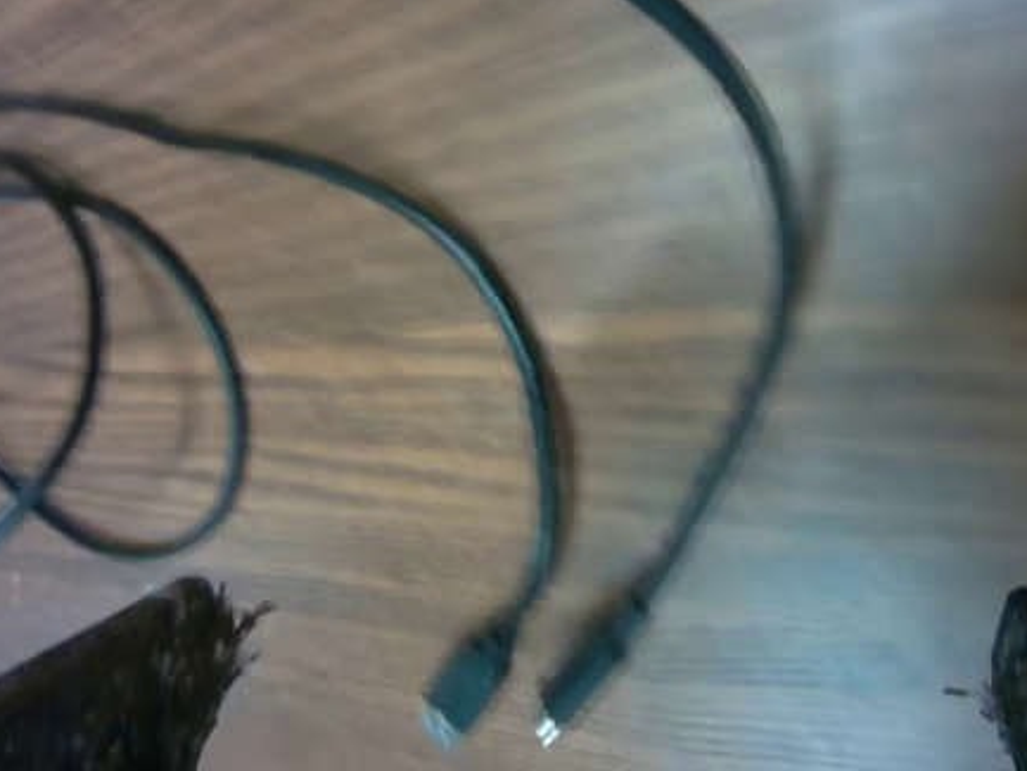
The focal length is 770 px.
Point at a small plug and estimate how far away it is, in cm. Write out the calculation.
Pixel: (470, 679)
Opposite edges: (446, 664), (491, 698)
Apparent size = sqrt((491 - 446)**2 + (698 - 664)**2) = 56 px
Physical size ~ 1.5 cm
Distance from the camera = focal length * physical size / apparent size = 770 * 1.5 / 56 = 20.6 cm
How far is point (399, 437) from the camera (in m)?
0.194
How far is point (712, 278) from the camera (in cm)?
15.2
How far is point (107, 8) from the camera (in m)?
0.191
